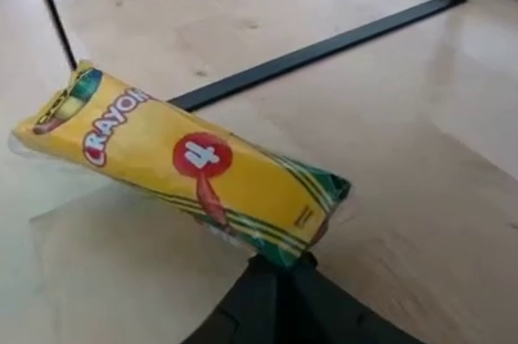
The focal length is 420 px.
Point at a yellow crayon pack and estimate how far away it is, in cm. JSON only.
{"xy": [252, 193], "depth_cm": 10.1}
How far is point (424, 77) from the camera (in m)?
0.165
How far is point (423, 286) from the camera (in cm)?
10.4
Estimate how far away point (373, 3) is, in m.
0.214
